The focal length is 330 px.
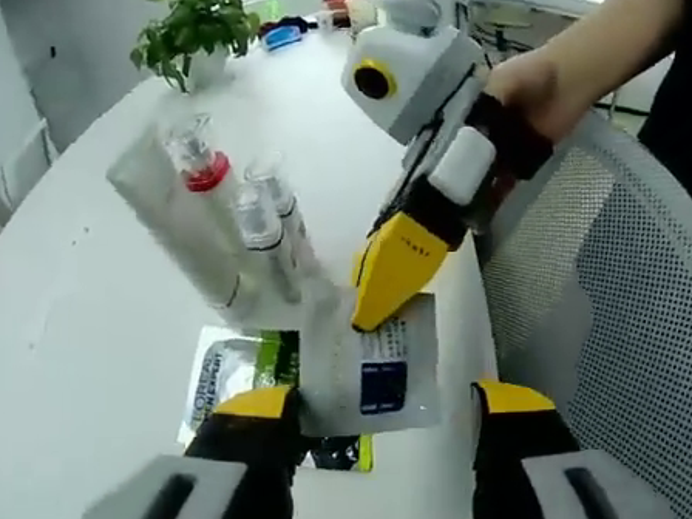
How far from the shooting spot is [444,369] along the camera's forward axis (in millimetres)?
242

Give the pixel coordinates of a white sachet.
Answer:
[366, 371]

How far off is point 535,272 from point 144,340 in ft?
1.28

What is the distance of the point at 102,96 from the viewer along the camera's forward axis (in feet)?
6.80

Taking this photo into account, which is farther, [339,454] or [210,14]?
[210,14]

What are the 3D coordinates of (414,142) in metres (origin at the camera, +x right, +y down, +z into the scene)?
(0.044, -0.075, 0.197)

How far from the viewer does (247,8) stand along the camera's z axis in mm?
1694

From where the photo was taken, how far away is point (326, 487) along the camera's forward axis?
0.20 metres

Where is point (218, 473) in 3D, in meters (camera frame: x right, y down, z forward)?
(-0.028, 0.047, 0.056)

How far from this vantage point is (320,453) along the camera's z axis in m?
0.21

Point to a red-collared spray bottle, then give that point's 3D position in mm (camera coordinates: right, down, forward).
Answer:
(196, 162), at (-115, -71, 222)

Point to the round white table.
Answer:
(50,332)

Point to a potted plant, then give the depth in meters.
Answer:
(192, 23), 0.612 meters

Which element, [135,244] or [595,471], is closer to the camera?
[595,471]

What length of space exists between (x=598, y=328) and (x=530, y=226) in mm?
122

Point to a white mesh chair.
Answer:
[637, 332]

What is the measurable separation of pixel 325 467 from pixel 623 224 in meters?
0.27

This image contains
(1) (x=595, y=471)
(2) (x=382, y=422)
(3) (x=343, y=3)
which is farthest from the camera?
(3) (x=343, y=3)

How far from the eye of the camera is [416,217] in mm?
132

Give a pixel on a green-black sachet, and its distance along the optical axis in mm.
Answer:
[235,379], 256 mm

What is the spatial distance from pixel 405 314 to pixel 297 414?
6.3 centimetres

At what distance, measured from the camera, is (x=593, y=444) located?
0.15m

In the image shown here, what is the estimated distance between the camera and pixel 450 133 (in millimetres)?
133
